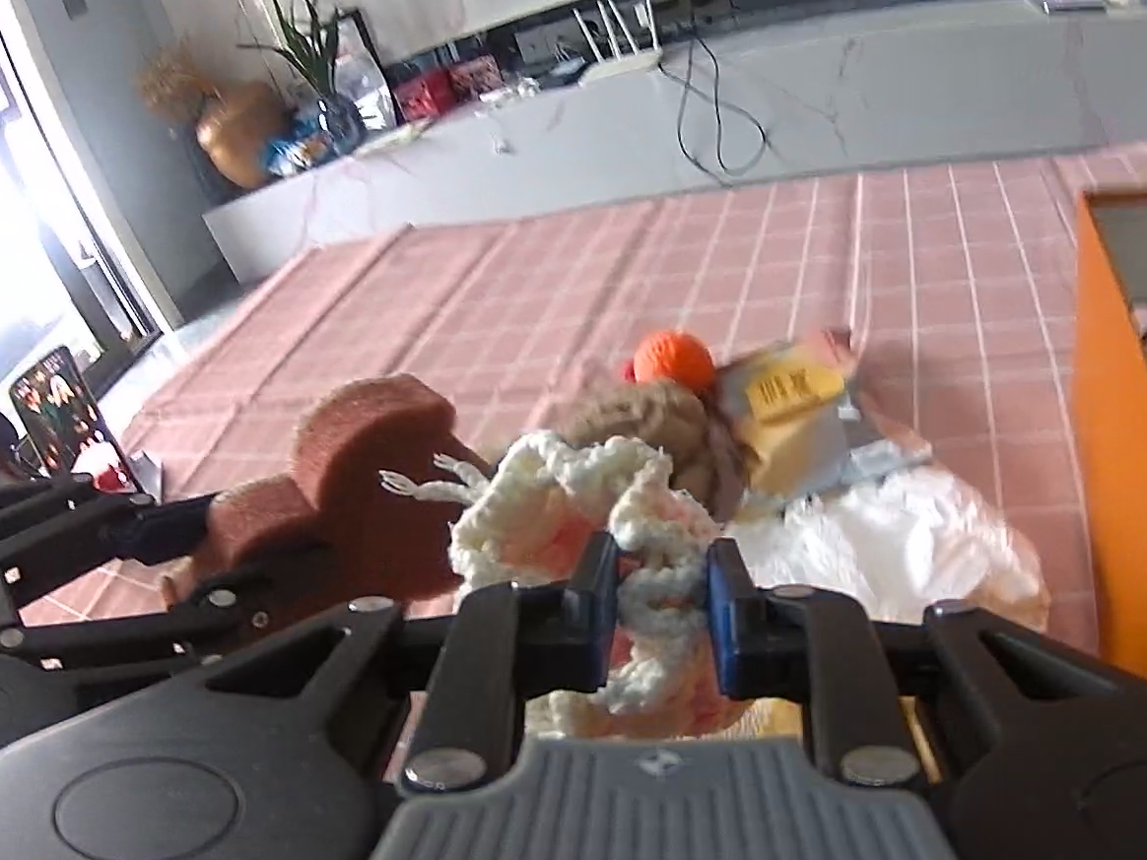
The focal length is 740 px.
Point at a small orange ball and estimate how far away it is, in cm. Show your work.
Location: (671, 358)
Endpoints: (635, 350), (717, 370)
Size in the image = sqrt((717 - 635)^2 + (370 - 350)^2) = 84 px
Actual size: about 4.5 cm
Distance = focal length * actual size / size in the image = 740 * 4.5 / 84 = 39.6 cm
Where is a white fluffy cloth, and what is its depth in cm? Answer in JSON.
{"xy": [533, 508], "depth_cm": 15.0}
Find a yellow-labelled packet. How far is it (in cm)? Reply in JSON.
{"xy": [796, 395], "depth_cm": 36.0}
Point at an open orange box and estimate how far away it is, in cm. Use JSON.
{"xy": [1141, 504], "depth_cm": 18.4}
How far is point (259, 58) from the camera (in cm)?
207.1
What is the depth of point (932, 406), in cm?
36.4
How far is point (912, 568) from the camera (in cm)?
24.6
